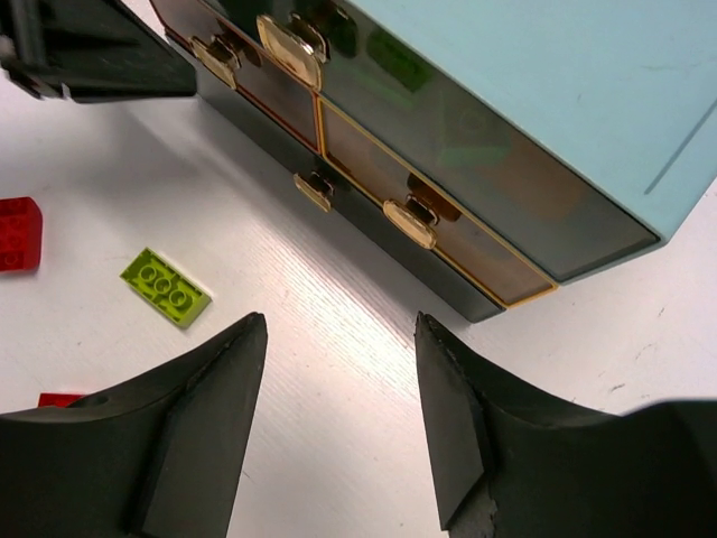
Quick one, camera's view: which side of the yellow-green lego seen at (163, 286) is farther from the gripper, left or right?
Left.
If someone looks at this photo as it is, which side, right or left, should they search for the red lego seen at (20, 218)?
Left.
If a vertical line is drawn on the image halfway between the red lego seen at (20, 218) and the yellow-green lego seen at (163, 286), is the red lego seen at (20, 218) to its left or right?
Left.
In a depth image where larger numbers mean farther from the camera, which would have the larger value, the red lego seen at (20, 218) or the drawer knob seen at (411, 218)?
The red lego.
Relative to the red lego seen at (20, 218), does the drawer knob belong to the background or the foreground of the shot?
The foreground.
